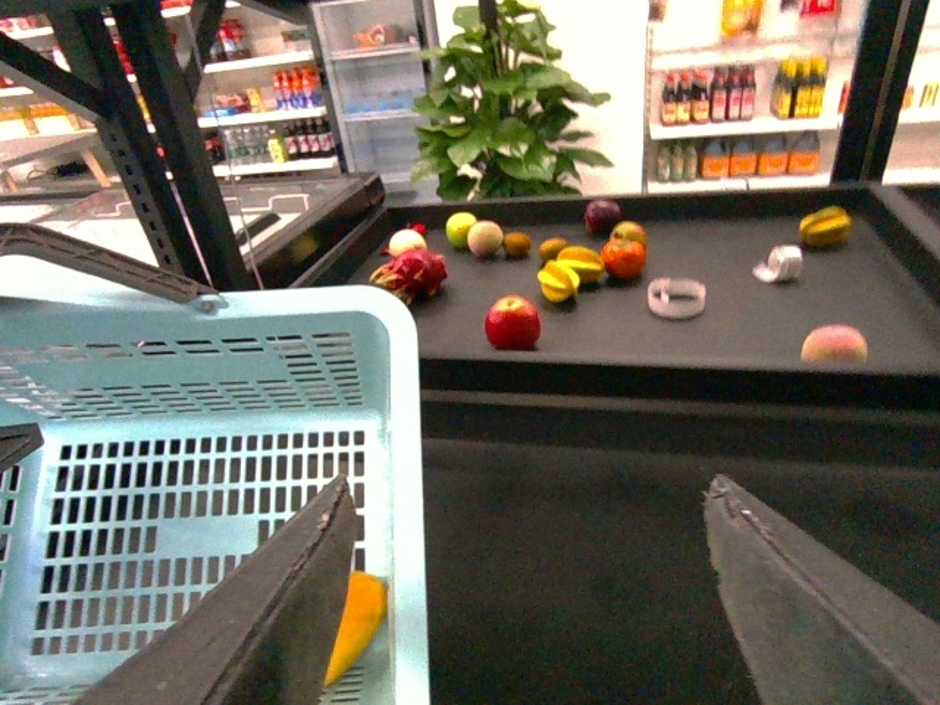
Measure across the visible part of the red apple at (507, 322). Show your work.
Actual size ≈ 8.9 cm
Opposite edges: (485, 322), (539, 322)
Apparent size = 539 − 485 = 54 px
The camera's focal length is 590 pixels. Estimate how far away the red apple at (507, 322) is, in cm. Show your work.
Distance = focal length × actual size ÷ apparent size = 590 × 8.9 ÷ 54 = 97.2 cm
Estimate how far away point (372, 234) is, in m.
1.42
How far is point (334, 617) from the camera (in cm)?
8.7
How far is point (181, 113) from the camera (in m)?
0.73
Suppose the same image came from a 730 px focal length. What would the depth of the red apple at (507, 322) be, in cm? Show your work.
Distance = focal length × actual size ÷ apparent size = 730 × 8.9 ÷ 54 = 120.3 cm
